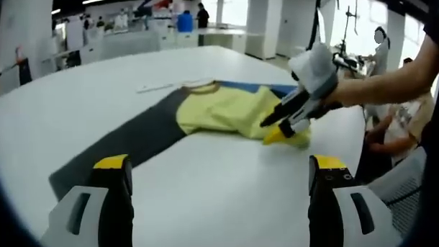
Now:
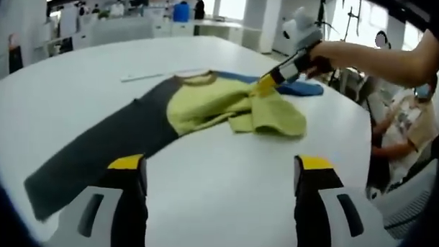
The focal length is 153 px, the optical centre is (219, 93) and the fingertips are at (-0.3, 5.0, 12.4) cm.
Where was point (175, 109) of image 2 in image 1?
[184, 116]
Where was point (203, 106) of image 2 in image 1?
[209, 112]
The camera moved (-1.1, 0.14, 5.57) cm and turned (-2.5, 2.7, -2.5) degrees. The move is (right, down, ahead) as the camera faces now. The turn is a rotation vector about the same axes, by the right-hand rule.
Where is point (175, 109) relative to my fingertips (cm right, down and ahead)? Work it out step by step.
Match in image 1: (184, 116)
Lens distortion: small
Without the rotation = (184, 116) rotated by (2.5, -2.7, 2.5) degrees = (176, 108)
Shift in x = 176 - 175 = 1 px, too small to triangulate
Depth by eye ~ 30.0 cm
Right of the camera ~ -8.9 cm
Down from the camera ~ 3.3 cm
Offset = (right, down, depth) - fingertips = (-8.9, 3.3, 30.0) - (-0.3, 5.0, 12.4) = (-8.6, -1.7, 17.6) cm
Would the fingertips close on that exact spot? no
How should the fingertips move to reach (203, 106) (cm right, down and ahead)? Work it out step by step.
Match in image 1: (209, 112)
Lens distortion: small
Without the rotation = (209, 112) rotated by (2.5, -2.7, 2.5) degrees = (201, 105)
Shift in x = 201 - 203 = -2 px, too small to triangulate
Depth by eye ~ 28.6 cm
Right of the camera = (x - centre x) * depth / focal length = (203 - 219) * 28.6 / 153 = -3.0 cm
Down from the camera = (y - centre y) * depth / focal length = (106 - 93) * 28.6 / 153 = 2.4 cm
Offset = (right, down, depth) - fingertips = (-3.0, 2.4, 28.6) - (-0.3, 5.0, 12.4) = (-2.7, -2.6, 16.2) cm
Would the fingertips close on that exact spot? no
